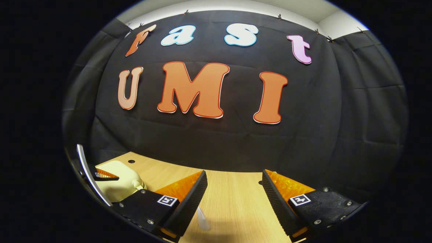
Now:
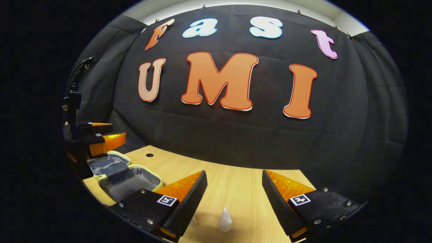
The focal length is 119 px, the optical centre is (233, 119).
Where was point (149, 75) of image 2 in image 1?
[128, 83]
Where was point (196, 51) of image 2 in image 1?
[171, 61]
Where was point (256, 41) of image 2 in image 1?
[229, 50]
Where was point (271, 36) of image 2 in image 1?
[244, 44]
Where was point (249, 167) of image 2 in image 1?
[225, 171]
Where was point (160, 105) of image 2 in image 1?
[138, 113]
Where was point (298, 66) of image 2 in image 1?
[268, 74]
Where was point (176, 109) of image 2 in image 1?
[153, 117]
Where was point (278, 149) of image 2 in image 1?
[251, 153]
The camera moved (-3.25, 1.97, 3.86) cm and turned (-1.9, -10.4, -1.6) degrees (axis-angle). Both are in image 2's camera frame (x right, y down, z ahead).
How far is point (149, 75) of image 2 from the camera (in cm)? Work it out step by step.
Same point in image 1: (128, 83)
Lens distortion: too large to triangulate
Depth by eye: about 61.5 cm
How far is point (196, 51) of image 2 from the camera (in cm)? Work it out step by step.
Same point in image 1: (171, 61)
Lens distortion: too large to triangulate
Depth by eye: about 55.1 cm
